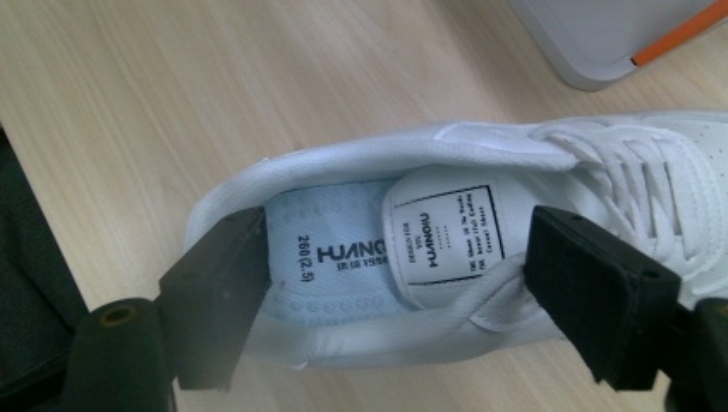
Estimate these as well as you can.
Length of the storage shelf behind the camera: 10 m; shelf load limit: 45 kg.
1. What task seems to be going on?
The gripper seems to be reaching to grasp or handle a white item of footwear.
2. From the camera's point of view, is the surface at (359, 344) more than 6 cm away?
Yes
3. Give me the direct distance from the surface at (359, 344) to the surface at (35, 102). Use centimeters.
25.5
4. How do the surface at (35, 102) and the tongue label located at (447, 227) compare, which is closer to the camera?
tongue label located at (447, 227)
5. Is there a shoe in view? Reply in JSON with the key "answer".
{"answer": "yes"}
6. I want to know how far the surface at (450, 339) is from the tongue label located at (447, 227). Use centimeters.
4.5
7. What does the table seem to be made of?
It seems to be made of light wood or a wood-look laminate.
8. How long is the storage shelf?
10 m
